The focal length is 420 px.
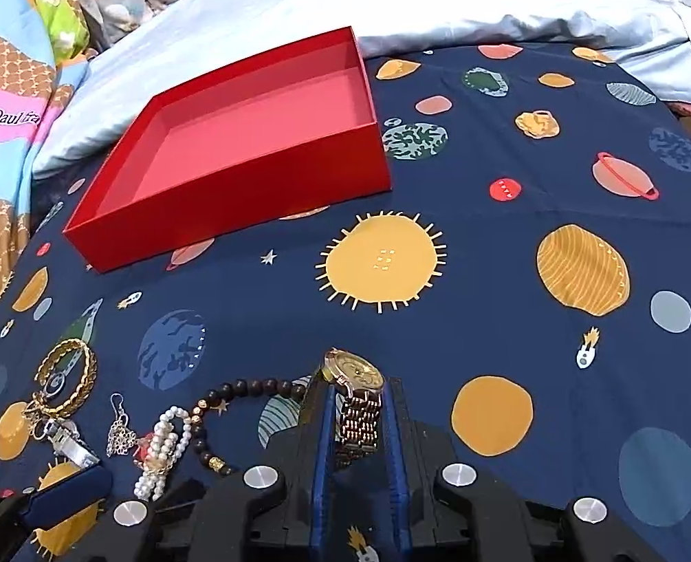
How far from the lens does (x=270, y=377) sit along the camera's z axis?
20.3cm

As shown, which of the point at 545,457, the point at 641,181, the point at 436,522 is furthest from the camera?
the point at 641,181

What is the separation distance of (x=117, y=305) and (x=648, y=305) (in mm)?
324

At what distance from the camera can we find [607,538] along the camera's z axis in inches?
2.02

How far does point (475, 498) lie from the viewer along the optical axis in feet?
0.220

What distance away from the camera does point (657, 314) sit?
164mm

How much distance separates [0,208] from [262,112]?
388 mm

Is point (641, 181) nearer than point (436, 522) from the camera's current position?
No

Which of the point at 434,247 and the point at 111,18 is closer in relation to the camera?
the point at 434,247

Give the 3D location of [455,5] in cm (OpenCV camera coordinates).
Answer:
(12.9, -33.2, 42.2)

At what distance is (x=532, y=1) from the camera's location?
399mm

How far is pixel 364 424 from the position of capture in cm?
11.5

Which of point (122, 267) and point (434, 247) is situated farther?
point (122, 267)

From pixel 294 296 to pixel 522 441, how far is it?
0.453 ft

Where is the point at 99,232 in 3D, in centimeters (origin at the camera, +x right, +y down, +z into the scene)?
(-17.8, -3.5, 27.0)

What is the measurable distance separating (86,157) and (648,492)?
2.142 feet

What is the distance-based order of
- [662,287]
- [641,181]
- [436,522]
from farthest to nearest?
[641,181] → [662,287] → [436,522]

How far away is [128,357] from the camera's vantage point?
9.38 inches

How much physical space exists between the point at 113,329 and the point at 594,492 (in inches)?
11.30

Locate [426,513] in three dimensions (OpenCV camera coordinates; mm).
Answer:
(14, 42, 68)

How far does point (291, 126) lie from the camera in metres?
0.362

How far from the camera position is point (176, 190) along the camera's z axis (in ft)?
0.826

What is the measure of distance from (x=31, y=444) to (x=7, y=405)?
0.061 metres
